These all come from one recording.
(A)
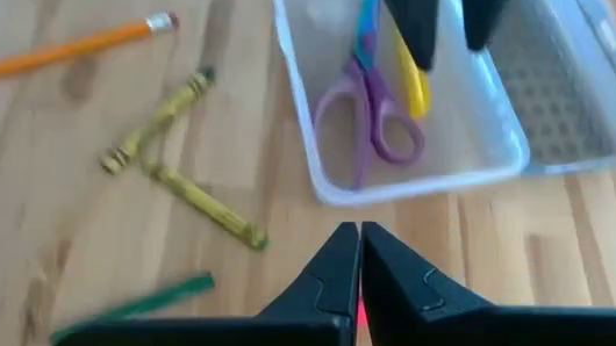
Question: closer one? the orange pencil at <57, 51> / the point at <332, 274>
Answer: The point at <332, 274>.

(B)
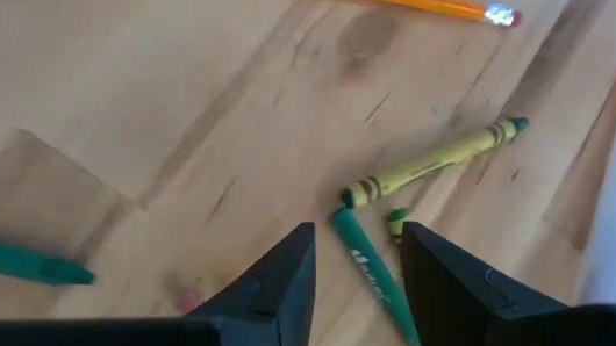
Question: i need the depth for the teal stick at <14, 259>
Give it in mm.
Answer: Approximately 112 millimeters.

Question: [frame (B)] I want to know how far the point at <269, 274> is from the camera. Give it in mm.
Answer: Approximately 73 millimeters.

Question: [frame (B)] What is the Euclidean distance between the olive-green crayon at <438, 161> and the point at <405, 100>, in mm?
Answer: Approximately 28 millimeters.

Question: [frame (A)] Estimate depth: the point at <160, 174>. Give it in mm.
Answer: Approximately 213 millimeters.

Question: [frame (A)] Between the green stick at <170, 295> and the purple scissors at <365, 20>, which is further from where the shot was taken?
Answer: The purple scissors.

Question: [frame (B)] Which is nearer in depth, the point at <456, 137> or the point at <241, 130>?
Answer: The point at <241, 130>.

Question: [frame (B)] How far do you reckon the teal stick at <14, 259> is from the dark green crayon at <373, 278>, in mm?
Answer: Approximately 114 millimeters.

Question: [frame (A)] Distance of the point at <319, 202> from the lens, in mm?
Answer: Approximately 226 millimeters.

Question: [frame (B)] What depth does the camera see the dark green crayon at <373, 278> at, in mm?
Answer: Approximately 140 millimeters.

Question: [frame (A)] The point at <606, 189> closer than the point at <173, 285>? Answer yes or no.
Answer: No.

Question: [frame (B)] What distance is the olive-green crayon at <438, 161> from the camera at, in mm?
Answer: Approximately 149 millimeters.

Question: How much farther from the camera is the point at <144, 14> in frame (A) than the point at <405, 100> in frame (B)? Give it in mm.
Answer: 102 millimeters.

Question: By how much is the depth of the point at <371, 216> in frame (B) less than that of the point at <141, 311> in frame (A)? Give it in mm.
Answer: 43 millimeters.

